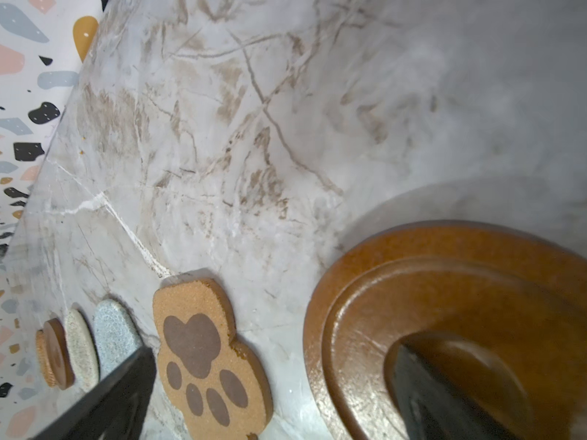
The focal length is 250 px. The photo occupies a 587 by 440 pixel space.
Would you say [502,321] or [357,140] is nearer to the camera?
[502,321]

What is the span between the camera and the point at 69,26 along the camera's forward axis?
226 millimetres

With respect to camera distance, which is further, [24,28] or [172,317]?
[24,28]

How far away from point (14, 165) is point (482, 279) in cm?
59.5

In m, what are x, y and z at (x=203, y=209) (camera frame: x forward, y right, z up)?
(0.156, -0.059, 0.007)

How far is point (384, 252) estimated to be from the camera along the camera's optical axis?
0.091 m

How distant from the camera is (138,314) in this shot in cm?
22.4

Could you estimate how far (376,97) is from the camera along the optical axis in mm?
96

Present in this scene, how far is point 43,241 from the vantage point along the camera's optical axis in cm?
37.1

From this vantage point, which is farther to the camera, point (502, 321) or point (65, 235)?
point (65, 235)

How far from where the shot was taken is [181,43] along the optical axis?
147 millimetres

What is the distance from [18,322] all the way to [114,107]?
84.1cm

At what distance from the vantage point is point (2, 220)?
0.497m

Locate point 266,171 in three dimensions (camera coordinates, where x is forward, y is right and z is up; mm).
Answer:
(127, -14, 24)

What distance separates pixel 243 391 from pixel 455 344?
0.120m

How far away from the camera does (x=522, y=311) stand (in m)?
0.076

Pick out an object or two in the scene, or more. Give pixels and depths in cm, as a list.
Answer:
- paw (202, 354): 16.5 cm

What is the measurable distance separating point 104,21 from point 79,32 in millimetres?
80
